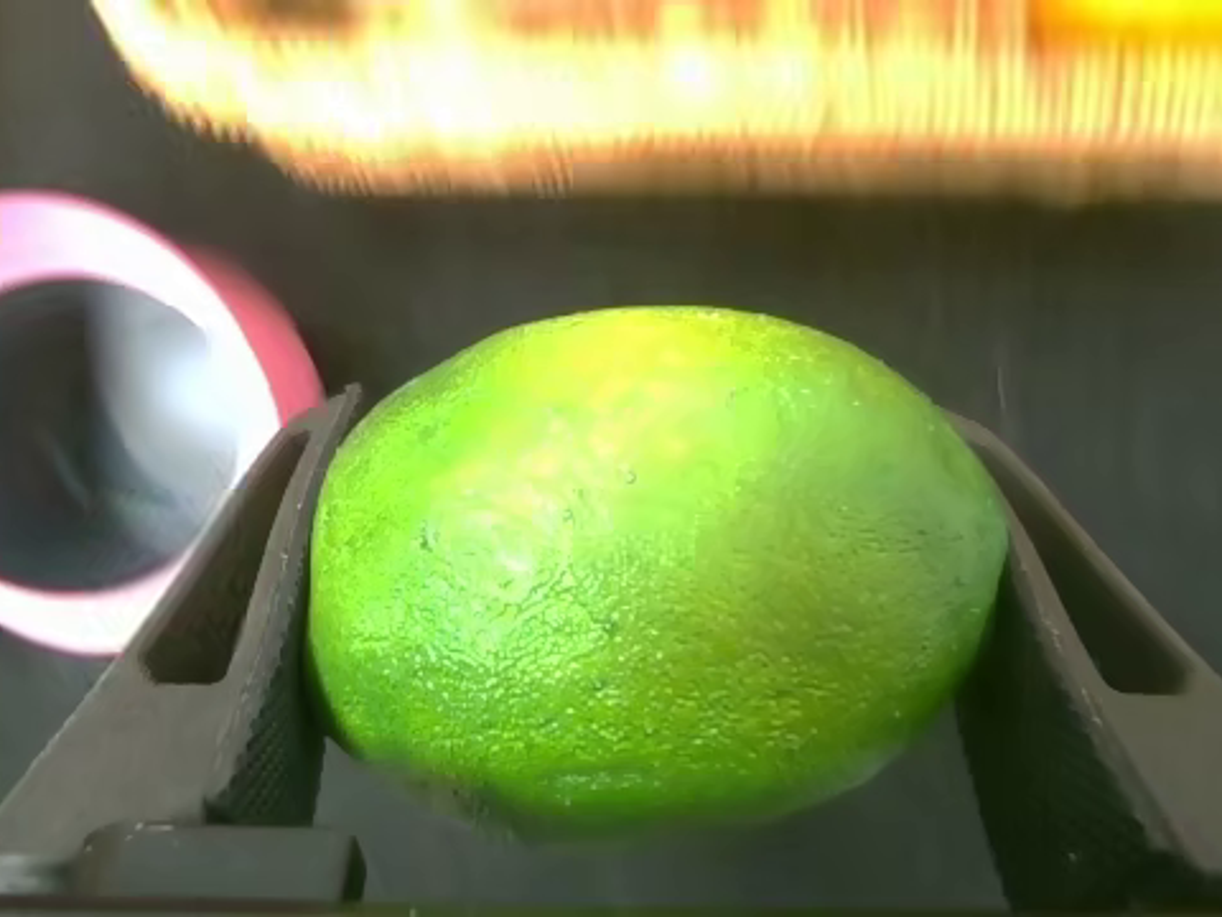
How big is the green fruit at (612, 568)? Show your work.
True span: about 7.5 cm
Endpoints: (314, 568), (1001, 568)
Apparent span = 1001 - 314 = 687 px
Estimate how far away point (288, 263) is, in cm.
22.1
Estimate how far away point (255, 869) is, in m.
0.07
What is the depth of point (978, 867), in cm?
24.7
